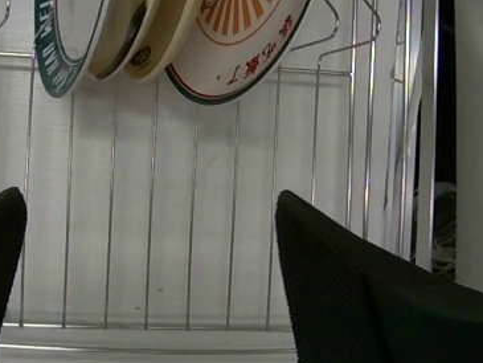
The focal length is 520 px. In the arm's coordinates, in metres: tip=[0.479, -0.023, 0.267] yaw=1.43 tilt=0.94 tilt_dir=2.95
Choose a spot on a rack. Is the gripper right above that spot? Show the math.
Rack: pixel (152, 188)
Spot straight below the gripper: (141, 181)
Error right in the image ≈ 0.009 m
Error up in the image ≈ -0.006 m
Image right, in the arm's axes = (cos(yaw), sin(yaw)) = (cos(1.43), sin(1.43)) = (0.140, 0.990)
Image up, in the arm's axes = (-sin(yaw), cos(yaw)) = (-0.990, 0.140)
Move = error right × image right + error up × image up = 0.009 × (0.140, 0.990) + (-0.006) × (-0.990, 0.140) = (0.007, 0.008) m
Target = tip + move = (0.479, -0.023) + (0.007, 0.008) = (0.486, -0.015) m
Length of the move = √(0.007² + 0.008²) = 0.011 m
Lined up (within 0.02 m)? 0.011 < 0.02, so yes
